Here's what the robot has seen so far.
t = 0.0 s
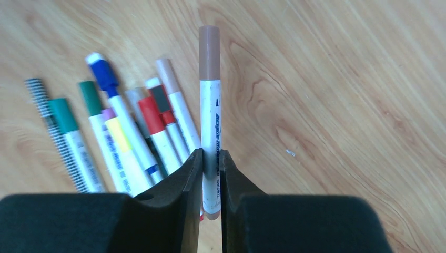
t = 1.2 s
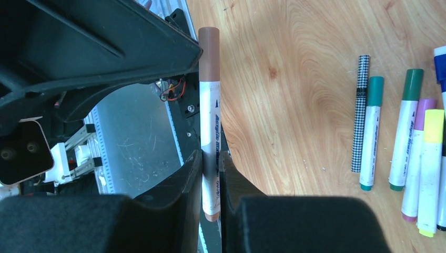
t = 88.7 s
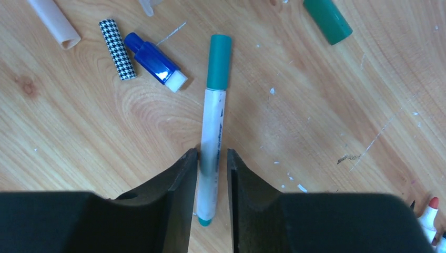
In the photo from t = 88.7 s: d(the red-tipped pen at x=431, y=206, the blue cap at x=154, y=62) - 197 millimeters
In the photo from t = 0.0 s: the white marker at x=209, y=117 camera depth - 134 millimeters
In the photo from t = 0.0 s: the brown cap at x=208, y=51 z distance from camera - 126 millimeters
